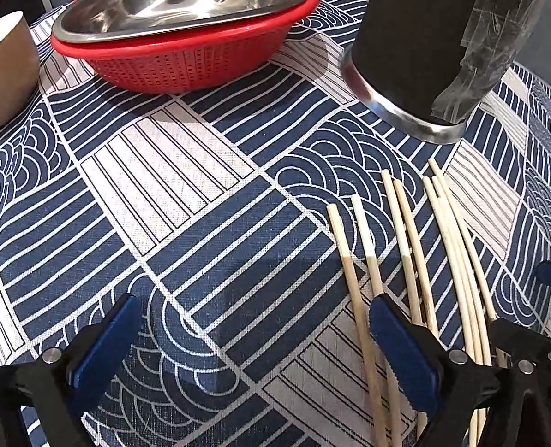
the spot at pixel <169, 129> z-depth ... 14.7 cm
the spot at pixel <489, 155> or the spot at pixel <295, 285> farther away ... the spot at pixel <489, 155>
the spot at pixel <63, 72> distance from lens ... 15.5 cm
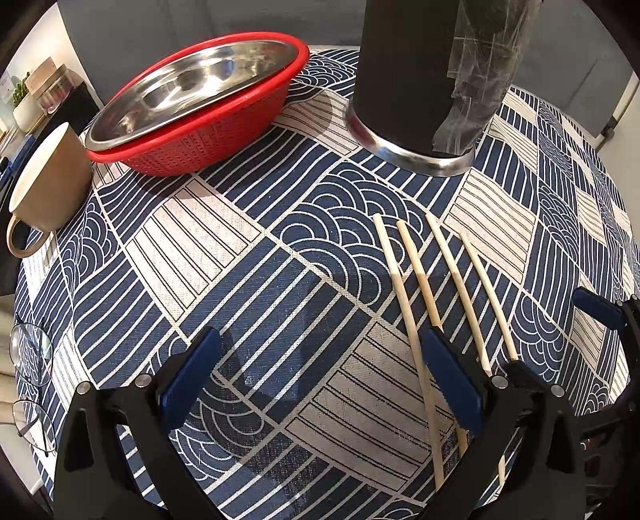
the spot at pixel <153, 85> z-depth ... 14.3 cm
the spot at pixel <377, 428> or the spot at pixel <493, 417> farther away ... the spot at pixel <377, 428>
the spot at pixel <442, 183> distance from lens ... 15.1 cm
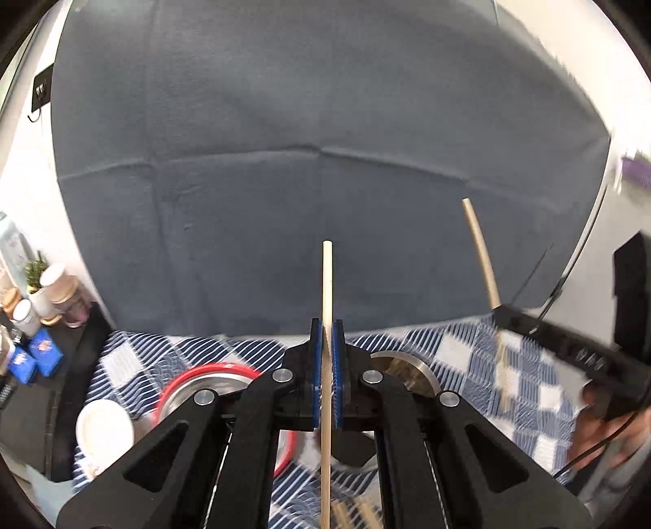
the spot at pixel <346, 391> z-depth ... 7.4 cm
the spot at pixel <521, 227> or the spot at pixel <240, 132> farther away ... the spot at pixel <521, 227>
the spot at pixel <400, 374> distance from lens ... 24.4 cm
